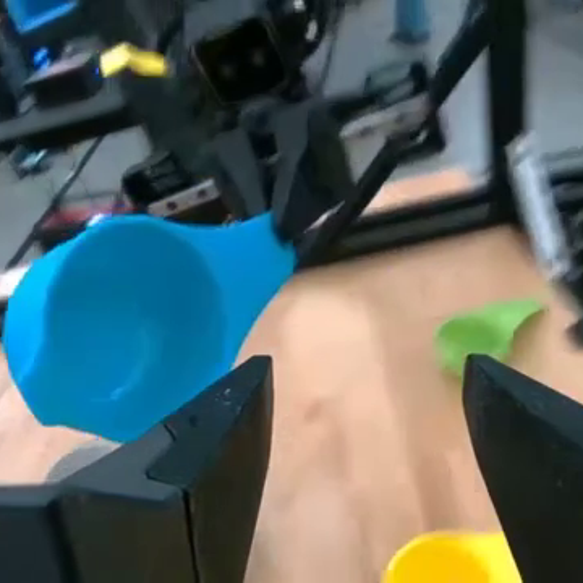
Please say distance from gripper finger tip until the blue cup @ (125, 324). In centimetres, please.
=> 9.7
